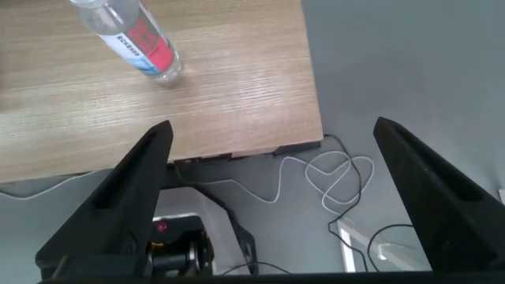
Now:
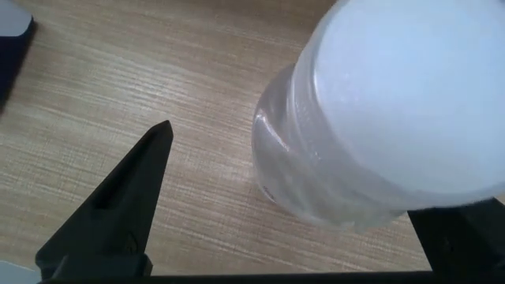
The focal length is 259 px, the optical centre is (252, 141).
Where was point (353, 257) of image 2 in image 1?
[216, 96]
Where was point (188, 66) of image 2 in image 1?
[84, 32]
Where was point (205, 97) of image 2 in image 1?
[102, 46]
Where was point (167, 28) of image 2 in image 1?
[60, 14]
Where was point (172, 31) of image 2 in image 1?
[64, 15]
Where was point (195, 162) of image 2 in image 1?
[112, 83]
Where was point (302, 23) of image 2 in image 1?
out of view
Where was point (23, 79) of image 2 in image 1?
out of view
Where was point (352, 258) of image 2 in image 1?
[216, 97]
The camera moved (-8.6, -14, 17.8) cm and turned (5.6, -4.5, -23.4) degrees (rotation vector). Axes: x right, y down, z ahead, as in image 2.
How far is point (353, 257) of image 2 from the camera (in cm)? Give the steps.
In image 1: (216, 96)
Lens distortion: small
With the camera's turn undone = (216, 96) rotated by (-5.6, 4.5, 23.4) degrees = (252, 115)
Parallax in y = 115 - 257 = -142 px
Pixels from centre = 115 - 141 = -26 px
Depth = (focal length * move down - pixels from centre * move ahead) / parallax = (259 * (-14) - (-26) * 17.8) / (-142) = (-3626 - (-462.8)) / (-142) = -3163.2 / (-142) = 22.3 cm
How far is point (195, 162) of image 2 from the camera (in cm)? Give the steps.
In image 1: (112, 83)
Lens distortion: small
With the camera's turn undone = (112, 83) rotated by (-5.6, 4.5, 23.4) degrees = (167, 66)
Parallax in y = 66 - 162 = -96 px
Pixels from centre = 66 - 141 = -75 px
Depth = (focal length * move down - pixels from centre * move ahead) / parallax = (259 * (-14) - (-75) * 17.8) / (-96) = (-3626 - (-1335)) / (-96) = -2291 / (-96) = 23.9 cm
